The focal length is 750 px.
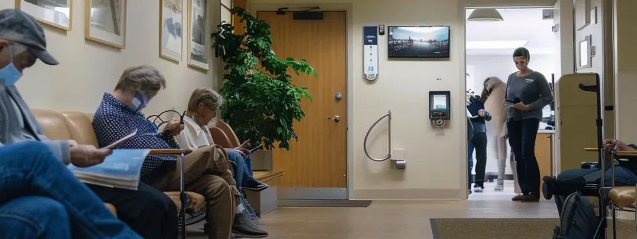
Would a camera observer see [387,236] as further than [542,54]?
No

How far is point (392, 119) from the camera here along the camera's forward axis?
860 cm

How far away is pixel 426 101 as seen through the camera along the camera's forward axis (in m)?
8.58

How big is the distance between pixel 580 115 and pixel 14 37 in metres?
5.39

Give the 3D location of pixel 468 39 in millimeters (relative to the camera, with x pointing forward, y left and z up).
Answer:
(14074, -2839, 1518)

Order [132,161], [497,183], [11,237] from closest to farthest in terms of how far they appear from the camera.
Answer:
[11,237]
[132,161]
[497,183]

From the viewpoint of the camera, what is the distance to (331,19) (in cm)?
875

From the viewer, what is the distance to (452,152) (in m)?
8.49

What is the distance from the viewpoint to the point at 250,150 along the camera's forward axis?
17.5ft

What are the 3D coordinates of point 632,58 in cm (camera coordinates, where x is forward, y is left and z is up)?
(626, -268, 52)

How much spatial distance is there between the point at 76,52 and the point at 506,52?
12.7 m

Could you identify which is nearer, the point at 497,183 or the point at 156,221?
the point at 156,221

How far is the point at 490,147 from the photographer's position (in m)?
13.0

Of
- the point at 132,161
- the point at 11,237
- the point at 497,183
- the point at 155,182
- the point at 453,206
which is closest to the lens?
the point at 11,237

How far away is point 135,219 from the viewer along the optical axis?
2945 millimetres

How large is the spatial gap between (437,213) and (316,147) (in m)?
2.30

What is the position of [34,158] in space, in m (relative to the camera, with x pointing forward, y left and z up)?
(1.97, 0.72, -0.10)

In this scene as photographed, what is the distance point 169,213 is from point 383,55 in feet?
19.3

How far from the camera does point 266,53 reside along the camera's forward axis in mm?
7194

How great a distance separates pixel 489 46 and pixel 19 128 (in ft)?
43.9

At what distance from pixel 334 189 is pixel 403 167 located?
0.83 meters

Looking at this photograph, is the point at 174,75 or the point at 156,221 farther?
the point at 174,75

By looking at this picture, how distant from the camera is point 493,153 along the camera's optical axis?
12851 mm
